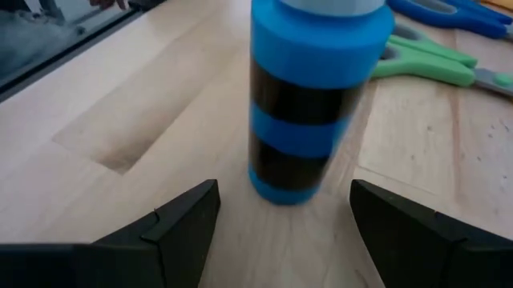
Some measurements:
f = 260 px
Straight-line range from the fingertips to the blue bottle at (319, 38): 7 centimetres.
